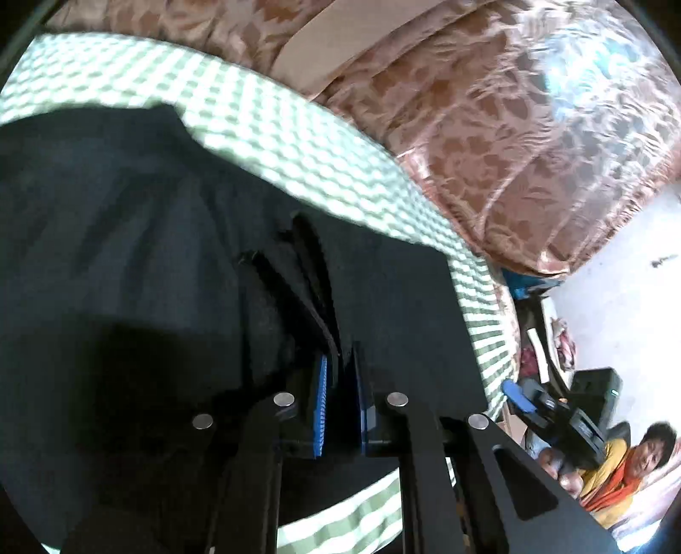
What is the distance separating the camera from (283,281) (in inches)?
5.44

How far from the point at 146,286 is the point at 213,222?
0.053 m

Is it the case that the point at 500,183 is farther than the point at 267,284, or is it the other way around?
the point at 500,183

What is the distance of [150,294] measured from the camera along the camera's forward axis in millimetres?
96

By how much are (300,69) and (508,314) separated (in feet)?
2.658

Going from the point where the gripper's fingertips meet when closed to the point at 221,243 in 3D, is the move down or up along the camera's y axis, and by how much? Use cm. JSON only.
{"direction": "up", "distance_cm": 5.7}

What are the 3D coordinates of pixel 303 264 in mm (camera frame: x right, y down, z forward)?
(-22, -12, 153)

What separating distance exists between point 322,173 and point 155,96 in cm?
20.9

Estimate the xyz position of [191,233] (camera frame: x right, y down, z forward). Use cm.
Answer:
(-7.7, -2.6, 11.8)

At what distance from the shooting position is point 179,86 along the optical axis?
0.173 meters

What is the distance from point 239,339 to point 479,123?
1.746 ft

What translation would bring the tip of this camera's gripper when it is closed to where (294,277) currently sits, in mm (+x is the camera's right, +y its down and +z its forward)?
(-26, -39, 14)

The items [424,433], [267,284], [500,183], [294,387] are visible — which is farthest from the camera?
[500,183]

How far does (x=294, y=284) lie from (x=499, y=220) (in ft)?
2.056

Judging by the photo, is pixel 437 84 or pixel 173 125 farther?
pixel 437 84

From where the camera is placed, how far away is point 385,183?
409 mm

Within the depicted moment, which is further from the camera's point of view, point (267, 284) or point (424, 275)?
point (424, 275)

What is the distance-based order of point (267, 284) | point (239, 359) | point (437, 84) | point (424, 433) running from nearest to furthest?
point (424, 433) < point (239, 359) < point (267, 284) < point (437, 84)

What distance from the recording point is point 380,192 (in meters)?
0.381

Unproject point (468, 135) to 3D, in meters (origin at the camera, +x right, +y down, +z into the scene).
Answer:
(0.254, -0.295, 0.415)

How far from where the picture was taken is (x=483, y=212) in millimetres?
553

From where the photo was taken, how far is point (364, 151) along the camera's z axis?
1.318ft

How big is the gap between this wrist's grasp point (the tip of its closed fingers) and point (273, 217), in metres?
0.095

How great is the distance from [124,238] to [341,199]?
239 millimetres

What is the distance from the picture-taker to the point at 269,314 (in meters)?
0.131

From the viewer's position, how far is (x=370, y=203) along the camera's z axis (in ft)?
1.117

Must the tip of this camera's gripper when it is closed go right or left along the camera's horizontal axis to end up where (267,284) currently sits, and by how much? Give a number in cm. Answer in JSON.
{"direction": "left", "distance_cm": 4.0}
